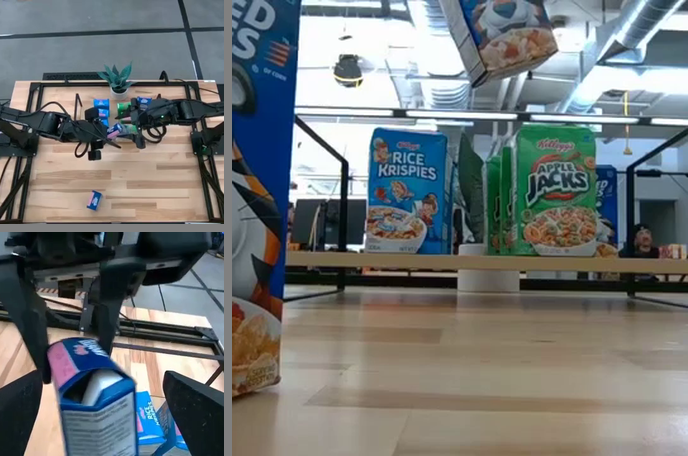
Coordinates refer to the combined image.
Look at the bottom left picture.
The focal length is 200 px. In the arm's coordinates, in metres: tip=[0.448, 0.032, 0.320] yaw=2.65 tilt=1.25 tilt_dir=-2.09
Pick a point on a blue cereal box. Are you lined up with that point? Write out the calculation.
Blue cereal box: pixel (92, 395)
Spot straight below the gripper: (103, 379)
Error right in the picture ≈ -0.008 m
Error up in the picture ≈ -0.015 m
Picture right, in the arm's axes = (cos(yaw), sin(yaw)) = (cos(2.65), sin(2.65)) = (-0.882, 0.472)
Picture up, in the arm's axes = (-sin(yaw), cos(yaw)) = (-0.472, -0.882)
Move = error right · picture right + error up · picture up = -0.008 · (-0.882, 0.472) + (-0.015) · (-0.472, -0.882) = (0.014, 0.009) m
Target = tip + move = (0.448, 0.032) + (0.014, 0.009) = (0.462, 0.041) m
Distance to move = √(0.014² + 0.009²) = 0.017 m
Lined up (within 0.02 m)? 0.017 < 0.02, so yes
